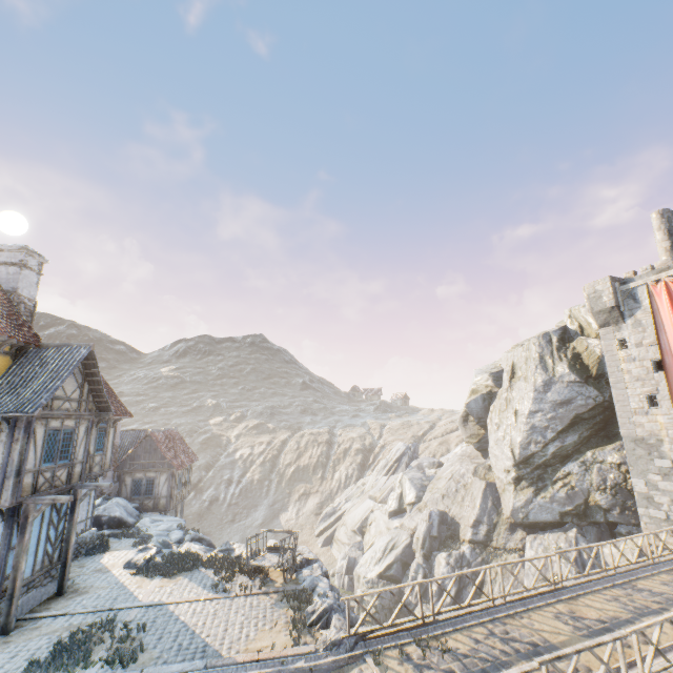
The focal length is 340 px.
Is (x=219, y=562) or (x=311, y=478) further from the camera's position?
(x=311, y=478)

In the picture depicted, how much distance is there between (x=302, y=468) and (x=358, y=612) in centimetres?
3143

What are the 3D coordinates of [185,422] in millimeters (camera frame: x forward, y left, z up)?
(74688, 33493, -19022)

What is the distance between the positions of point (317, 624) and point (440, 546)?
22036 mm

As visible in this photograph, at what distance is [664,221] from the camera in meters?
22.4

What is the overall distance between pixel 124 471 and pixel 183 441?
736 cm

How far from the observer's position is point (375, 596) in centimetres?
1059

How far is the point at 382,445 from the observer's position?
61562mm

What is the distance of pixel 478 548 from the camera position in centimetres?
2655

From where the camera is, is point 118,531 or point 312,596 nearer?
point 312,596

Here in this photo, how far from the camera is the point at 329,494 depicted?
166 feet

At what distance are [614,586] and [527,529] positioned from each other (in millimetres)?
13625

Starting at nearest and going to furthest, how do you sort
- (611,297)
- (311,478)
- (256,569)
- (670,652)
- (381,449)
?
(670,652) → (256,569) → (611,297) → (311,478) → (381,449)

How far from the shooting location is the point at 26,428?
1205 centimetres

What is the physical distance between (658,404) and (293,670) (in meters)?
21.3

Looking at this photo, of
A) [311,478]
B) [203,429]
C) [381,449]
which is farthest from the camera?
[203,429]

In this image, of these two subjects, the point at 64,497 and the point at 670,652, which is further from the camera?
the point at 64,497

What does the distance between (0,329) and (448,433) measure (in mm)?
61607

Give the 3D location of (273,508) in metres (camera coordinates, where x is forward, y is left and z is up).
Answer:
(48.75, 9.06, -24.91)

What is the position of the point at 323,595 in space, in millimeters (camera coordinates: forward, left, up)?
(12781, 499, -9846)

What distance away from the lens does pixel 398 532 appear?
33250 mm

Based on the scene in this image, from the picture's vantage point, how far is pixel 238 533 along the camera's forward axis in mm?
43719

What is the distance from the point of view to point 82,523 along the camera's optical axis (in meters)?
17.8
